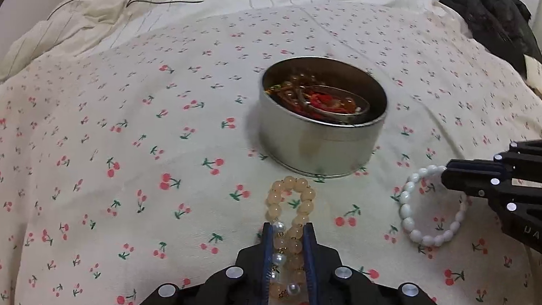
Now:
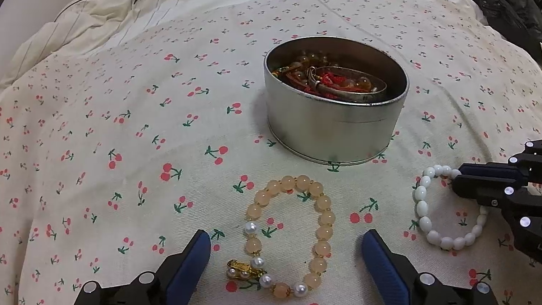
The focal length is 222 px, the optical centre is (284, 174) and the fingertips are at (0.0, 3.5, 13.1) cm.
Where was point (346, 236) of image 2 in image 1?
[332, 238]
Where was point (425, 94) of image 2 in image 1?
[405, 110]
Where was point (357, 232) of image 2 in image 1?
[342, 235]
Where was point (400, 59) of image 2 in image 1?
[383, 77]
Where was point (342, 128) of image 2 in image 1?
[328, 146]
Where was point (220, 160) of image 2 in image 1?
[216, 171]
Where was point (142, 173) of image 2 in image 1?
[141, 181]
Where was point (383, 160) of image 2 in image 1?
[364, 172]
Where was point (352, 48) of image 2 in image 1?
[338, 68]
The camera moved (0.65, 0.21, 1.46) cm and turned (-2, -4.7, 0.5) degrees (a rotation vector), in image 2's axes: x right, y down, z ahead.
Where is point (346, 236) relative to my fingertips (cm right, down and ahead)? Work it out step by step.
Match in image 1: (332, 238)
Lens distortion: small
Without the rotation = (332, 238) rotated by (2, 4.7, -0.5) degrees = (351, 230)
Disparity in y = 230 - 236 = -6 px, too small to triangulate
Depth by eye: about 11.1 cm
Right of the camera: about 3.3 cm
Down from the camera: about 3.3 cm
From the fingertips = (right, down, depth) - fingertips = (3.3, 3.3, 11.1) - (0.0, 3.5, 13.1) = (3.3, -0.2, -2.0) cm
If I closed now, would that point be between the fingertips? maybe
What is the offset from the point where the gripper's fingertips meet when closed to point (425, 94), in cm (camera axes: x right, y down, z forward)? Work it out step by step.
Match in image 1: (405, 110)
Lens distortion: too large to triangulate
Depth by eye: about 16.6 cm
Right of the camera: about 13.1 cm
Down from the camera: about -7.5 cm
From the fingertips = (right, down, depth) - fingertips = (13.1, -7.5, 16.6) - (0.0, 3.5, 13.1) = (13.1, -11.0, 3.5) cm
If I closed now, would that point be between the fingertips? no
